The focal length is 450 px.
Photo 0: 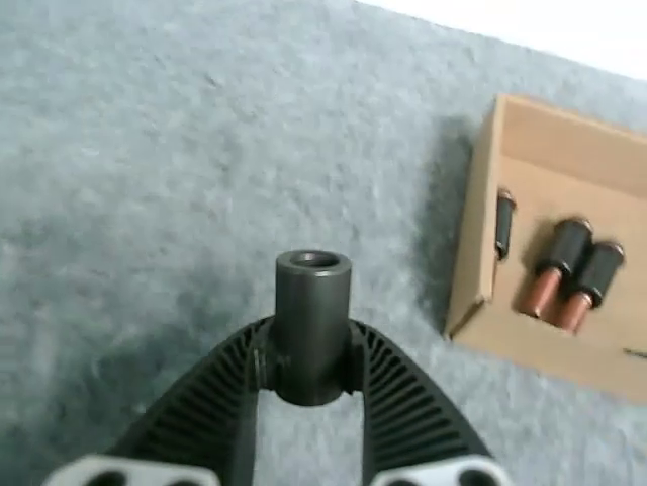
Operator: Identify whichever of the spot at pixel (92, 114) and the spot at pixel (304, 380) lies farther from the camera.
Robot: Of the two, the spot at pixel (92, 114) and the spot at pixel (304, 380), the farther is the spot at pixel (92, 114).
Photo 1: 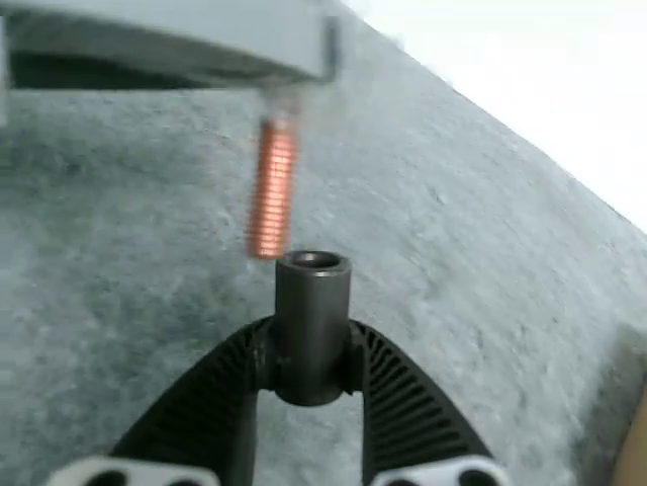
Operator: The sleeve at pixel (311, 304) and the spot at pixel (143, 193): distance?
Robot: In the real scene, the sleeve at pixel (311, 304) and the spot at pixel (143, 193) are separated by 15.6 centimetres, point to point.
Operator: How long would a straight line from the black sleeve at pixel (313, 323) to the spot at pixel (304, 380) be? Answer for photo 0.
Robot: The straight-line distance between the black sleeve at pixel (313, 323) and the spot at pixel (304, 380) is 1.5 centimetres.
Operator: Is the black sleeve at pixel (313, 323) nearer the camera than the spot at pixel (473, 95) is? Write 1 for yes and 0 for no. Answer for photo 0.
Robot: 1
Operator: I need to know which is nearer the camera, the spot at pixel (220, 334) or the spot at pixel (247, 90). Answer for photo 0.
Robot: Weighing the spot at pixel (220, 334) against the spot at pixel (247, 90) for camera distance, the nearer is the spot at pixel (220, 334).
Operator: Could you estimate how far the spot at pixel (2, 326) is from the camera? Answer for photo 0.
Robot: The spot at pixel (2, 326) sits 17.6 centimetres from the camera.
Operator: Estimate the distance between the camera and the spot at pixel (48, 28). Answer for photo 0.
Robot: The camera sees the spot at pixel (48, 28) at a depth of 30.5 centimetres.
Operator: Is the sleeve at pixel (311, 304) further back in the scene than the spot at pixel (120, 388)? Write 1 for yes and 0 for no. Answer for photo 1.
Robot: 0
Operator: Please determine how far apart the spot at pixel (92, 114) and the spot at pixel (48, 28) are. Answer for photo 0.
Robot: The distance from the spot at pixel (92, 114) to the spot at pixel (48, 28) is 10.0 centimetres.
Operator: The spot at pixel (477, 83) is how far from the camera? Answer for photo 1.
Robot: The camera is separated from the spot at pixel (477, 83) by 44.2 centimetres.
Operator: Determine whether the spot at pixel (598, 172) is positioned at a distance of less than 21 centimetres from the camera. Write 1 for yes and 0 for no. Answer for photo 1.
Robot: 0
